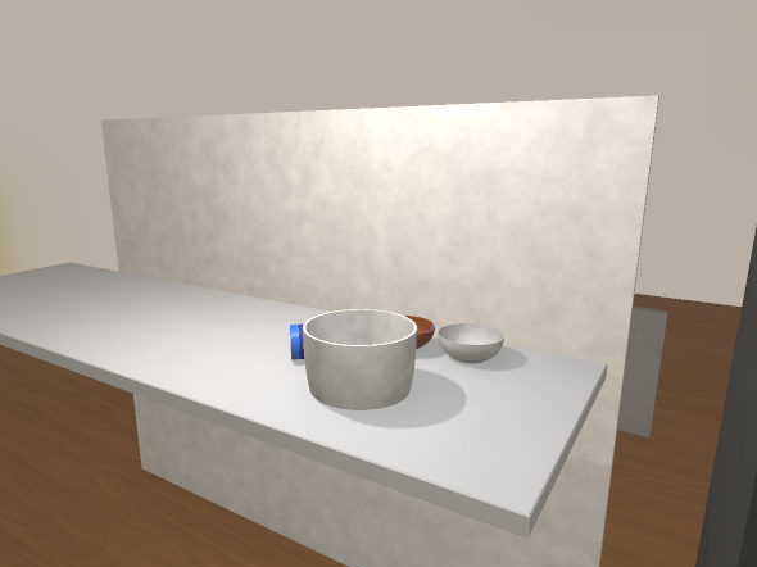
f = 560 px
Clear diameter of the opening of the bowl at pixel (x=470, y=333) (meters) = 0.118
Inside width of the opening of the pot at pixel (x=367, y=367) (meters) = 0.174
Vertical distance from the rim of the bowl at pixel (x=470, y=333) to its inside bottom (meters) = 0.040
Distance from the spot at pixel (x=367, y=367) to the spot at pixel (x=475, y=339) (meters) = 0.348
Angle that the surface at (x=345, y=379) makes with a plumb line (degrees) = 4
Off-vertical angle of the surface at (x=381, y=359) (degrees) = 1
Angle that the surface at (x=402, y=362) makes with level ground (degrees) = 88
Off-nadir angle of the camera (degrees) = 76
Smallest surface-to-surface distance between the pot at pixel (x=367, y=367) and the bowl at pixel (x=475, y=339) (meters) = 0.094
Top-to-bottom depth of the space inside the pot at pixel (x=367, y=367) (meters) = 0.104
